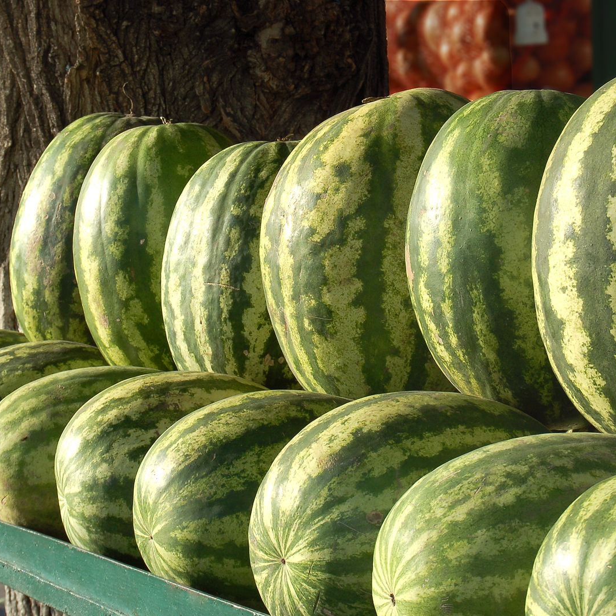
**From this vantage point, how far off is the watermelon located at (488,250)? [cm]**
The camera is 172.6 cm from the watermelon located at (488,250).

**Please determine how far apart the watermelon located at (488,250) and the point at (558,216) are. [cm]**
Roughly 12.1 cm in a straight line.

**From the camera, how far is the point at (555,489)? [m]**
Depth: 1.522 m.

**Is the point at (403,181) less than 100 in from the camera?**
yep

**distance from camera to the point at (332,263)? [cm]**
Roughly 185.4 cm.

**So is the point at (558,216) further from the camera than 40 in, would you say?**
yep

